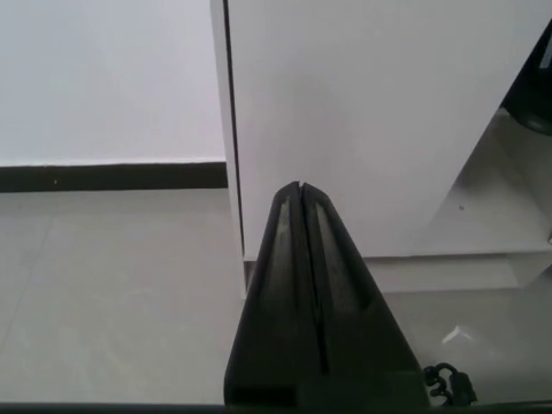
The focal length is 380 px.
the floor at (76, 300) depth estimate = 67 cm
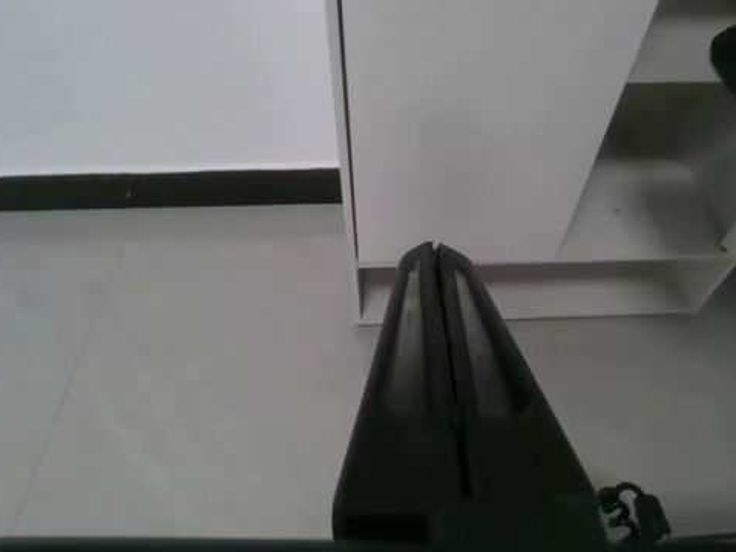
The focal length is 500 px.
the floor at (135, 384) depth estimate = 72 cm
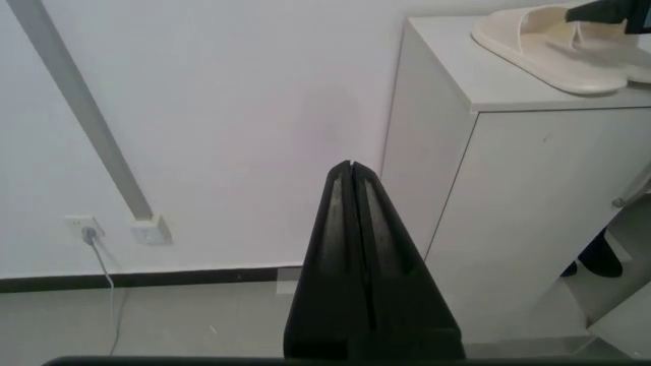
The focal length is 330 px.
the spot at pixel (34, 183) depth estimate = 76 cm
